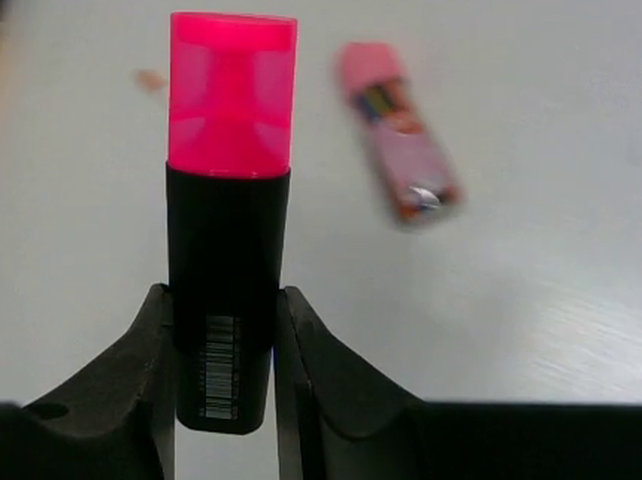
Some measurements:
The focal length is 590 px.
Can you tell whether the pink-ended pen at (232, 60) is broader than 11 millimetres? yep
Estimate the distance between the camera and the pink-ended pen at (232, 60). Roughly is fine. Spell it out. one hundred fifteen millimetres
